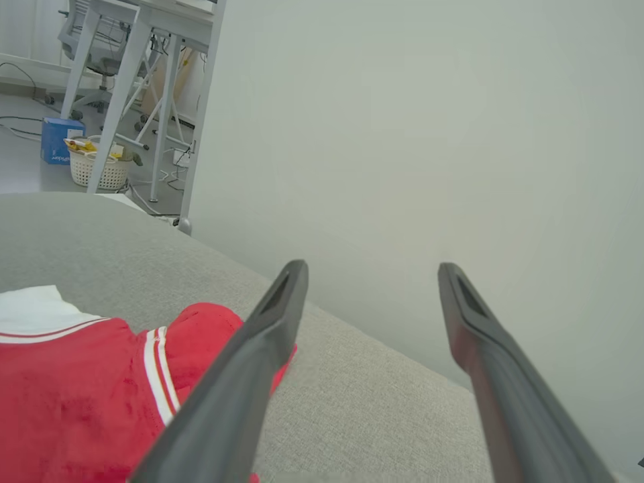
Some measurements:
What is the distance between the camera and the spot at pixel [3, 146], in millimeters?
1665

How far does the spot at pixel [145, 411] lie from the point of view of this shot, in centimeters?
25.3

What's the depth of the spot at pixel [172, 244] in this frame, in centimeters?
55.9

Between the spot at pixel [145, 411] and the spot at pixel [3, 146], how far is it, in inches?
81.0

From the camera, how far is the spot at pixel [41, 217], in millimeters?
521

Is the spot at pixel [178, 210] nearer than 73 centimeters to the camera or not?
no

